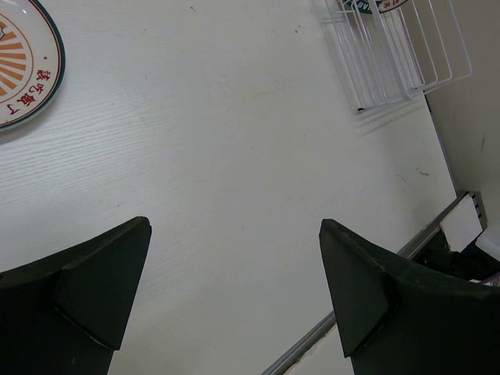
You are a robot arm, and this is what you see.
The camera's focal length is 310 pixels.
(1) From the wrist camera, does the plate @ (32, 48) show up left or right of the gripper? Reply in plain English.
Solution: Confirmed: left.
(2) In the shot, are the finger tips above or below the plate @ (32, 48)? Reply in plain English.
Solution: In the shot, the finger tips are below the plate @ (32, 48).
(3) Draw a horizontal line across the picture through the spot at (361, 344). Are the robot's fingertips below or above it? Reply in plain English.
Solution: The robot's fingertips appear above the spot at (361, 344) in the picture.
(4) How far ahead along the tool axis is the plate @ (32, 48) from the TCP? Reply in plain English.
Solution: 245 mm in the pointing direction.
